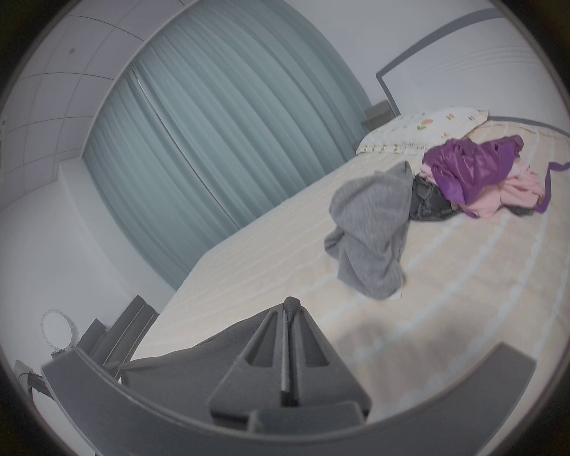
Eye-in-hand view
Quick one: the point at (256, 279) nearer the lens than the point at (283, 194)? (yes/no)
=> yes
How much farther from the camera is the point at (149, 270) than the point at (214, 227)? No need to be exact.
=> 10 inches
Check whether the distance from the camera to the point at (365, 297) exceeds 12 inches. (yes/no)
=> no
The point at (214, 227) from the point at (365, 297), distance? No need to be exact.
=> 63 inches
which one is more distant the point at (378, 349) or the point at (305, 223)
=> the point at (305, 223)
